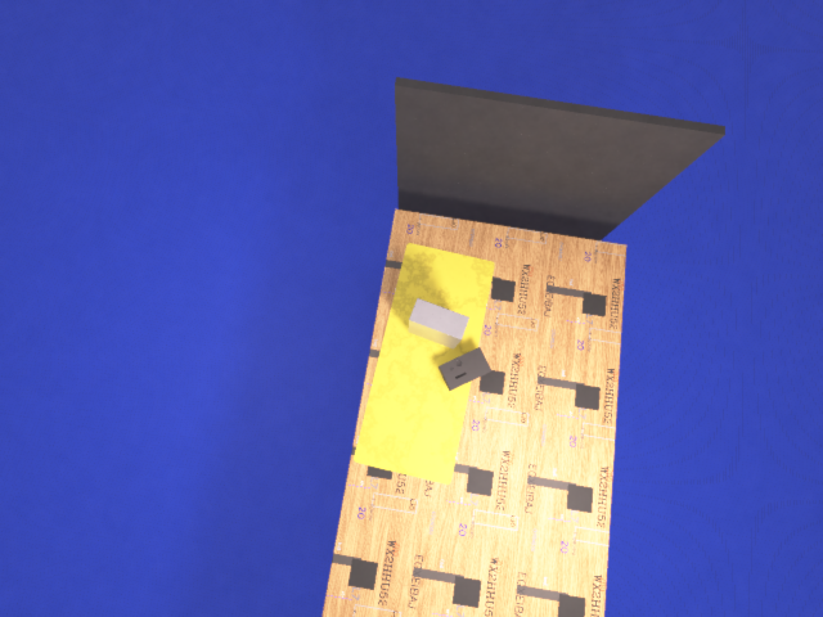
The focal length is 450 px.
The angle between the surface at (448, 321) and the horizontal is 0 degrees.
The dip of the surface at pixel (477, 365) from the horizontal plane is 0 degrees.
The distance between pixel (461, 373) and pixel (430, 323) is 18.4 centimetres.
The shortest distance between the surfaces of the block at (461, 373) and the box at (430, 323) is 2.5 centimetres.
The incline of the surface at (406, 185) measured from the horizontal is 90 degrees.
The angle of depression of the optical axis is 78 degrees.
